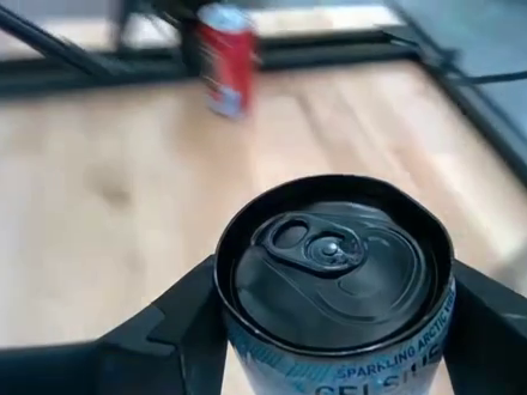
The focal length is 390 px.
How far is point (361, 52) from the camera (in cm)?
63.7
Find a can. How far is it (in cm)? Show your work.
Pixel: (226, 31)
Endpoints: (201, 60), (253, 60)
Apparent span = 253 − 201 = 52 px
True span ≈ 6.2 cm
Distance from the camera = focal length × true span ÷ apparent span = 390 × 6.2 ÷ 52 = 46.5 cm
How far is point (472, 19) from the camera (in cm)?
261.5
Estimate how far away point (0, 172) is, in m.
0.43
